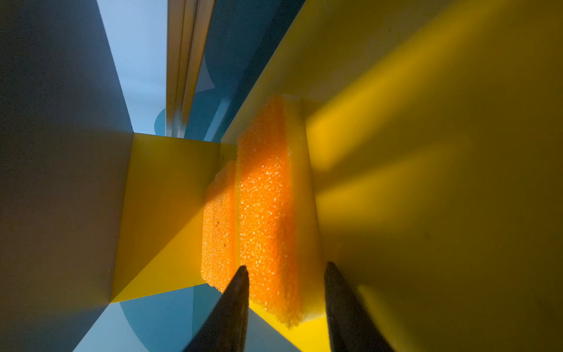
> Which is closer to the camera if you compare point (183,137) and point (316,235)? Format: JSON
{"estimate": "point (316,235)"}
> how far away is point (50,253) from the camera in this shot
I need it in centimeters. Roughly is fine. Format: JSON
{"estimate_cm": 10}
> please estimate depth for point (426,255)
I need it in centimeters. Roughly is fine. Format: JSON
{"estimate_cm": 6}
